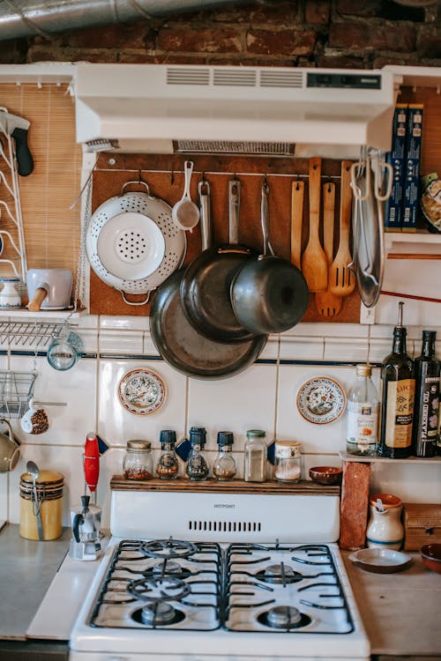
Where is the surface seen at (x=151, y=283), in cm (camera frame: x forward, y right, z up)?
(215, -19, 13)

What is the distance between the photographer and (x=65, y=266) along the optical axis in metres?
2.23

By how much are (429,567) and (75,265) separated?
1291 mm

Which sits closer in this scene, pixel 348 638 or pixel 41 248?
pixel 348 638

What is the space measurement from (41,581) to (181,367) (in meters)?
0.68

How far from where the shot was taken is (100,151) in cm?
198

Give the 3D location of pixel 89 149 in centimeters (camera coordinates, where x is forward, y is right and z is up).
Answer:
(191, -33, 45)

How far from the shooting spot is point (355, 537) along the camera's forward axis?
2174 mm

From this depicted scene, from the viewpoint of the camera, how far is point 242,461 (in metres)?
2.26

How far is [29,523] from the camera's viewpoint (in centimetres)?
218

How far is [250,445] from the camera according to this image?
86.6 inches

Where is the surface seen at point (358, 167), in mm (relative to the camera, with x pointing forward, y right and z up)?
(2096, 378, 448)

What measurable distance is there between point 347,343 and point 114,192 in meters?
0.80

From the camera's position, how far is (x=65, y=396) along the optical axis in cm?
226

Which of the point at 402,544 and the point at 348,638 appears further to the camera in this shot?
the point at 402,544

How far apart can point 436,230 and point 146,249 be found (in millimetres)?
790

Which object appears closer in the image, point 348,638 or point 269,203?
point 348,638

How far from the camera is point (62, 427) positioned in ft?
7.43

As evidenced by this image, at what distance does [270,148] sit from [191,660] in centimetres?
123

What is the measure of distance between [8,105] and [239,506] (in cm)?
132

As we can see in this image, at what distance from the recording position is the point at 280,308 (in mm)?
2010
